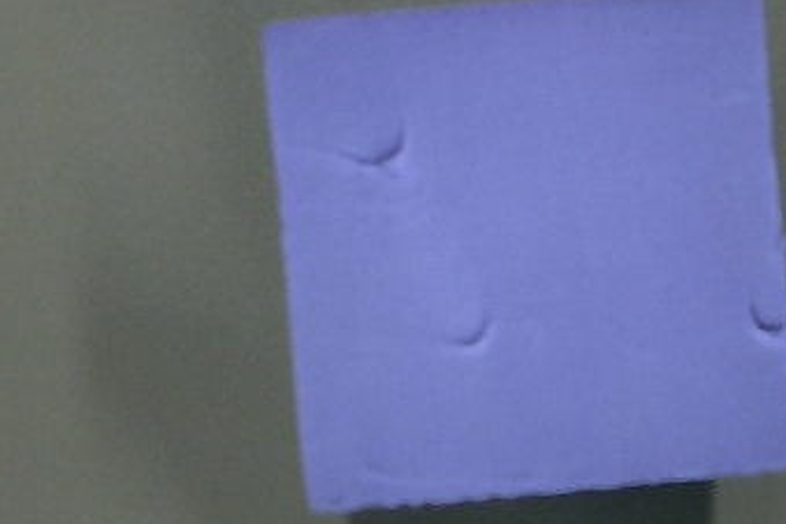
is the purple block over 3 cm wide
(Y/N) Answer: Y
